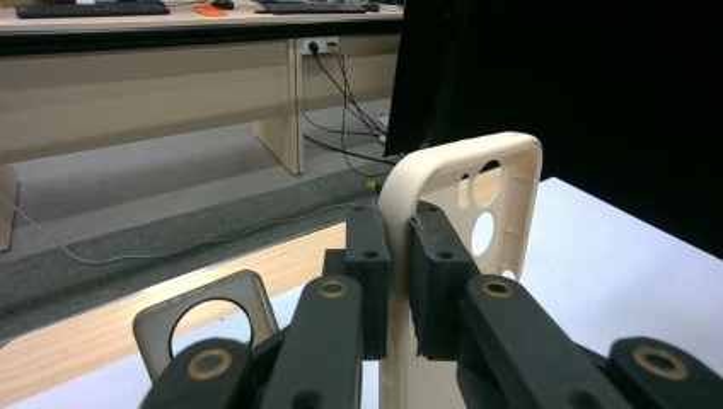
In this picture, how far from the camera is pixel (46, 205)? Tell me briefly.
Maybe 1.61 m.
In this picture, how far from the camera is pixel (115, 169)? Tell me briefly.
Maybe 1.88 m.
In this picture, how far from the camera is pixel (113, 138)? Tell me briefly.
Maybe 1.41 m.
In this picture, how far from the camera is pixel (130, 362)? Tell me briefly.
Maybe 0.34 m.
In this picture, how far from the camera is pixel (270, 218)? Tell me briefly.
Maybe 1.62 m.
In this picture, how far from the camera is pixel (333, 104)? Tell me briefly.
Maybe 1.81 m.
